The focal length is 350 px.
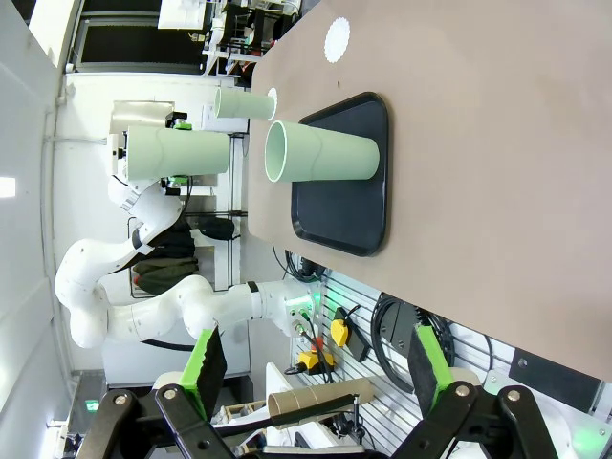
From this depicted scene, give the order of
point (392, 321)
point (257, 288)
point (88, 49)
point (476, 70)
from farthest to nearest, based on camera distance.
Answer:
point (88, 49) > point (257, 288) > point (392, 321) > point (476, 70)

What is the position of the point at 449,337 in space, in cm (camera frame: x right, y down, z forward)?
(25.5, 17.4, 56.7)

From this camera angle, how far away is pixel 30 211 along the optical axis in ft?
9.651

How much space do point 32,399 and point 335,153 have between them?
376.4cm

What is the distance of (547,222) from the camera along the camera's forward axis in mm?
276

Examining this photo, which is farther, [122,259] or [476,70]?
[122,259]

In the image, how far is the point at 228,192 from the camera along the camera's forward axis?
4333mm

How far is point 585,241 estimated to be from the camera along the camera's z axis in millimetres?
238

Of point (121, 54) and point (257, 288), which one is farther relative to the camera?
point (121, 54)

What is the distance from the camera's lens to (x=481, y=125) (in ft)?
1.119

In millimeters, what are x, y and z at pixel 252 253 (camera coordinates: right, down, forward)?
(-635, 167, 4037)

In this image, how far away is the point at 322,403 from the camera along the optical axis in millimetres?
702

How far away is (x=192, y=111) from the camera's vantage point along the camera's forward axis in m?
4.054

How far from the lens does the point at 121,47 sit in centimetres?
358.3

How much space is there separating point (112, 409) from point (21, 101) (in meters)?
3.957

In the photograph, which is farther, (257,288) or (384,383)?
(257,288)

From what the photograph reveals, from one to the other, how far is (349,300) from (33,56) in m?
4.021

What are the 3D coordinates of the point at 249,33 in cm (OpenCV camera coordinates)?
(-53.7, -190.8, 279.6)

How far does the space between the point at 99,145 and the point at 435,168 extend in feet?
14.444

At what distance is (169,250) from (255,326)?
4.684 ft

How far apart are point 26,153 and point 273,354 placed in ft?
11.702

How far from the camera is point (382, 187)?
499 mm

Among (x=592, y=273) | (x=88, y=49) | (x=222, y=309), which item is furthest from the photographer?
(x=88, y=49)
